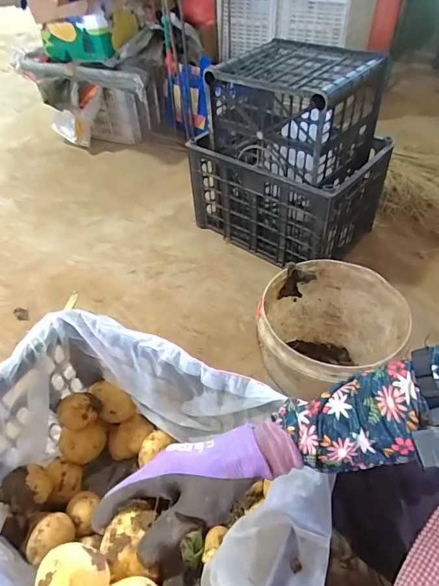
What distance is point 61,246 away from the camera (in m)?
1.26

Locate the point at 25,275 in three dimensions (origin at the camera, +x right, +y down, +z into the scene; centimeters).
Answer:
(-56.8, -5.2, 116.1)

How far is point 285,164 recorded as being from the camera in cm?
98.6

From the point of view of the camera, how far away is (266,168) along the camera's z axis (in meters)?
1.01

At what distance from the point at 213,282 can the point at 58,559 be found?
2.906 ft

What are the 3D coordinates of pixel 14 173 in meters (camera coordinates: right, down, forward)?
(-0.821, -0.480, 1.588)

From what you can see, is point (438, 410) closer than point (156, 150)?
Yes

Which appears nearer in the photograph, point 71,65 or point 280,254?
point 280,254

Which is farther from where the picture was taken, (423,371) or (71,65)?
(71,65)

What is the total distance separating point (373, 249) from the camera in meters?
1.25

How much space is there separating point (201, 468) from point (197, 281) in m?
0.83

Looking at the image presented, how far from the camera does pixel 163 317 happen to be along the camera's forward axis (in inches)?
41.68

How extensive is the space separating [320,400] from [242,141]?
2.729ft

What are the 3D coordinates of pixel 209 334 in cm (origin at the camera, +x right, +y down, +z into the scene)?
(-2.6, 10.7, 100.9)

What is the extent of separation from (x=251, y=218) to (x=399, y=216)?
465 mm

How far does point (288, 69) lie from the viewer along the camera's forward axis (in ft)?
3.10

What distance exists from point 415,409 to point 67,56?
1.62m

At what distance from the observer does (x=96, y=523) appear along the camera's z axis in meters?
0.34

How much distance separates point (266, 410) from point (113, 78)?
4.527 feet

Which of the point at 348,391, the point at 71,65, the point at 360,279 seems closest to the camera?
the point at 348,391

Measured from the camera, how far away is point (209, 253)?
123.8cm

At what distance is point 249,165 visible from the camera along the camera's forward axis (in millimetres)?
1034

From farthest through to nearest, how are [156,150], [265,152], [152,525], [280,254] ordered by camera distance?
[156,150], [280,254], [265,152], [152,525]
